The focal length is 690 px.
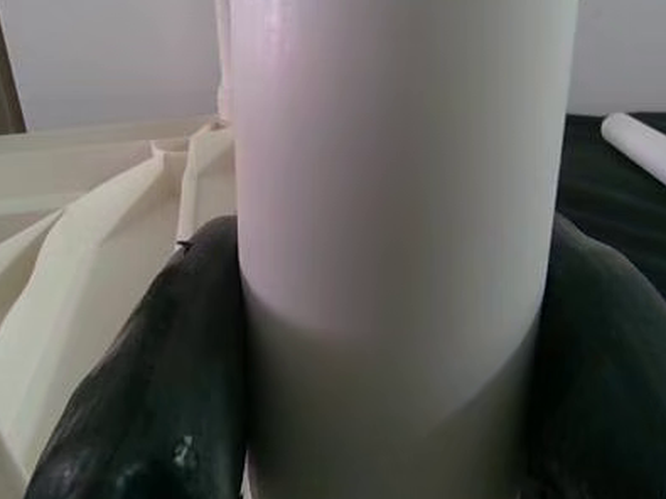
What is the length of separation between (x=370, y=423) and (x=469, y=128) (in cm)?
3.1

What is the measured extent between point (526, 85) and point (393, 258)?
2.0cm

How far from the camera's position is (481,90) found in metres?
0.060

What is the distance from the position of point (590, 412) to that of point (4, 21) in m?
0.673

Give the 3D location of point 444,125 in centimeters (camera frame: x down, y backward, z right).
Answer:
(-1.1, -6.0, 1.0)

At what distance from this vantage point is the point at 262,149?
0.067 metres

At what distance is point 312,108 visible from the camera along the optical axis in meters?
0.062

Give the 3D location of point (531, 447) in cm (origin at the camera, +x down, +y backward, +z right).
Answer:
(2.1, -7.6, 2.1)

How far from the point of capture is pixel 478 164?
0.203ft

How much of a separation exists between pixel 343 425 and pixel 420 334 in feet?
0.043

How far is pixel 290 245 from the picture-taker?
0.220ft

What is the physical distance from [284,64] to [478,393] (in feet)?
0.122

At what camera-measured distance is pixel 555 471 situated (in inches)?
2.69

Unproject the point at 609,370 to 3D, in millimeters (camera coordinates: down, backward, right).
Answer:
(11, -63, 24)

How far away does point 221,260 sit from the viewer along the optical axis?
0.076 meters

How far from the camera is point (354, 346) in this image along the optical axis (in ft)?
0.221

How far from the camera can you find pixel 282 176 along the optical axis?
6.6 cm

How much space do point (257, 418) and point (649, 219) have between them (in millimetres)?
426
